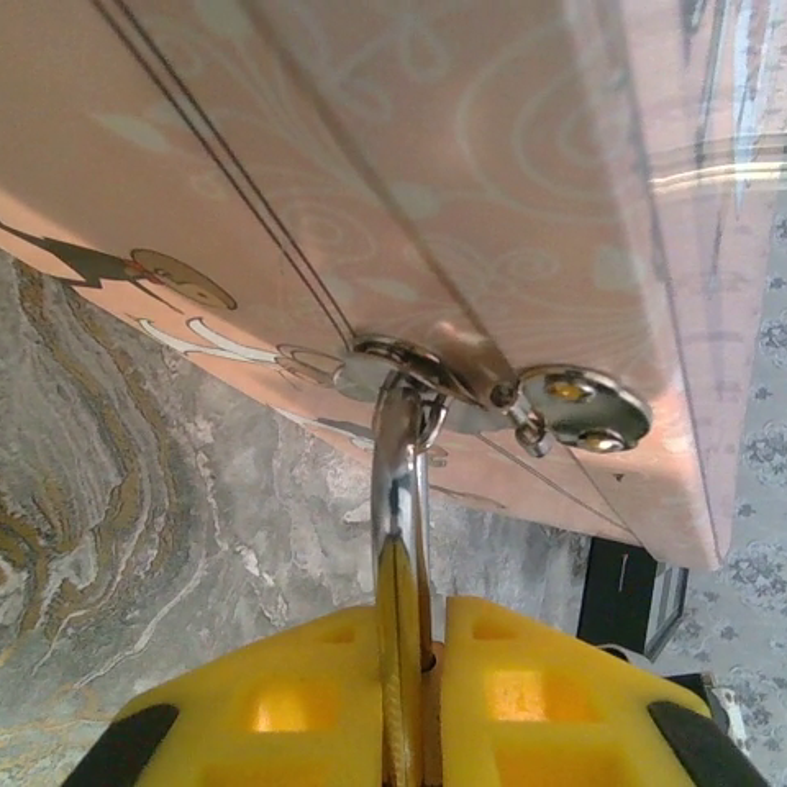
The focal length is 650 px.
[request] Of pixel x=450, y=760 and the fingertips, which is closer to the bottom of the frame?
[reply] Pixel x=450, y=760
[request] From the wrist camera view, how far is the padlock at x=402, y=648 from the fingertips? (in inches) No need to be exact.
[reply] 1 in
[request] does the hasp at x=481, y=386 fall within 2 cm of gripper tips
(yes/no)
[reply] No
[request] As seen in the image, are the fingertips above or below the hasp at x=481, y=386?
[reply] Below
